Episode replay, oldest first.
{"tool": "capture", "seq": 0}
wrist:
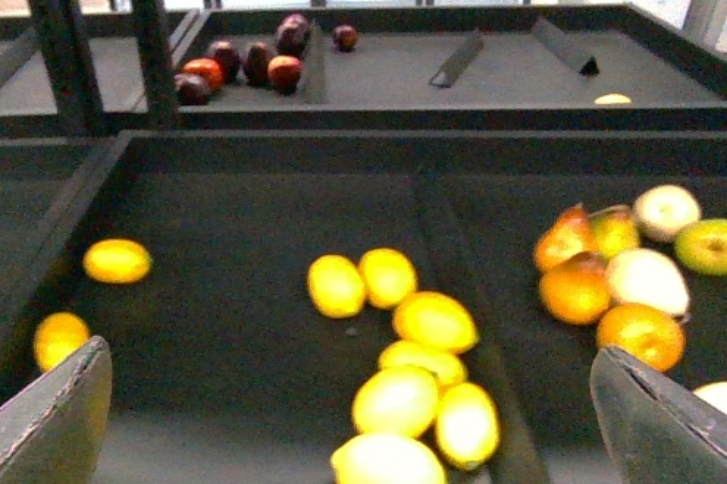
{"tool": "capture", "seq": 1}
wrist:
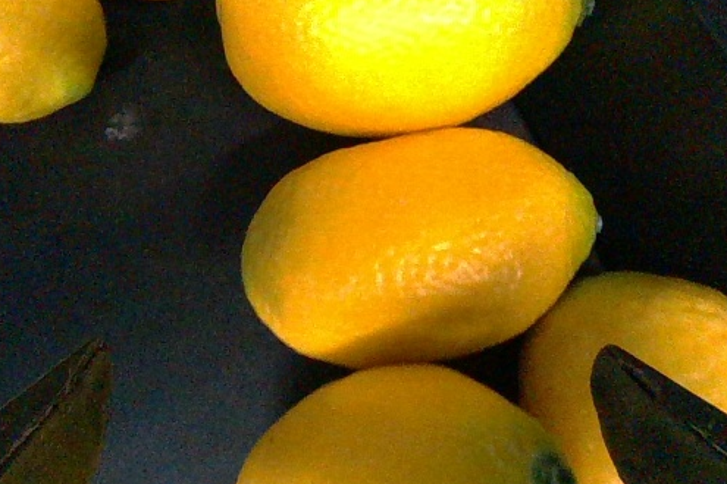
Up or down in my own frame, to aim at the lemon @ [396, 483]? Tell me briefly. Down.
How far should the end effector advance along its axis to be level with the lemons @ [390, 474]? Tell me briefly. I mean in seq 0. The lemons @ [390, 474]: 228 millimetres.
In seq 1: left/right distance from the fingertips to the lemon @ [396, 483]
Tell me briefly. About 8 millimetres to the right.
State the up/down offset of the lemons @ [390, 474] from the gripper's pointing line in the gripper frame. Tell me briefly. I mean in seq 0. Looks like 329 millimetres down.
